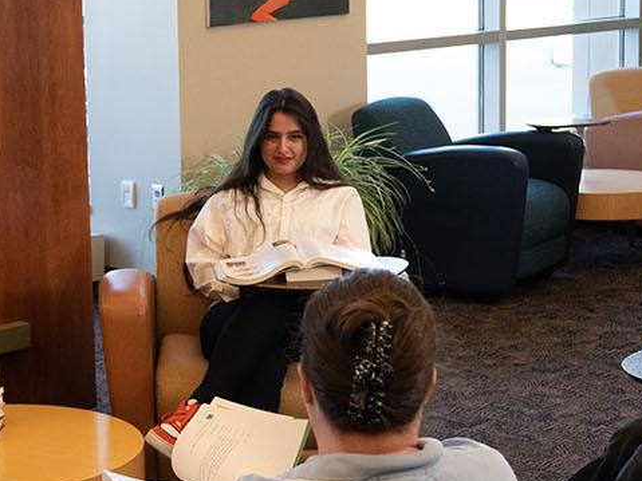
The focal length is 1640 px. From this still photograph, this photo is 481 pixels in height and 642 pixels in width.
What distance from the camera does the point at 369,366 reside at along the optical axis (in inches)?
80.6

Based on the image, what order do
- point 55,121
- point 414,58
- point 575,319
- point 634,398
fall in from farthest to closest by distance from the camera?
1. point 414,58
2. point 575,319
3. point 634,398
4. point 55,121

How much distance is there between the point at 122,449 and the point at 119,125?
320 cm

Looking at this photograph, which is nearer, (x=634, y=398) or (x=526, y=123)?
(x=634, y=398)

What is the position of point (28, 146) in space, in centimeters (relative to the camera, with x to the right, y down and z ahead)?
(-82, -26, 457)

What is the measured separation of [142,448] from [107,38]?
3280 mm

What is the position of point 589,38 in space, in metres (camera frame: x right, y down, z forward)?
(1.47, -1.11, 9.07)

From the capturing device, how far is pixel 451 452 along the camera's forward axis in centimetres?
214

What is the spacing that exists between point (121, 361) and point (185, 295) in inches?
16.2

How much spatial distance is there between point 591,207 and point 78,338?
3094 mm

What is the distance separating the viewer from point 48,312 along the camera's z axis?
4.70m

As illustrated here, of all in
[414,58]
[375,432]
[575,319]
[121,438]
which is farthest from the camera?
[414,58]

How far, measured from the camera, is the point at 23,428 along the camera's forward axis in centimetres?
395

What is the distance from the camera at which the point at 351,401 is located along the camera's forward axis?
203cm

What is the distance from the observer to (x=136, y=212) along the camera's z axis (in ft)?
22.4

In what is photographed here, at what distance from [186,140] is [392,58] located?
60.9 inches

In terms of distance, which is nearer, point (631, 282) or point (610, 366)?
point (610, 366)

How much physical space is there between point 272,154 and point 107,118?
2.33 m

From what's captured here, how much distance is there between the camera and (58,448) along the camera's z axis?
377 cm

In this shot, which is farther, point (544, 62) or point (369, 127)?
point (544, 62)

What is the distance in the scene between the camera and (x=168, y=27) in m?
6.46

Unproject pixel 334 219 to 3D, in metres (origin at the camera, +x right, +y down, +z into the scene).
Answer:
(0.04, -0.06, 4.67)

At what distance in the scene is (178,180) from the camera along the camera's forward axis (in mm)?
6575
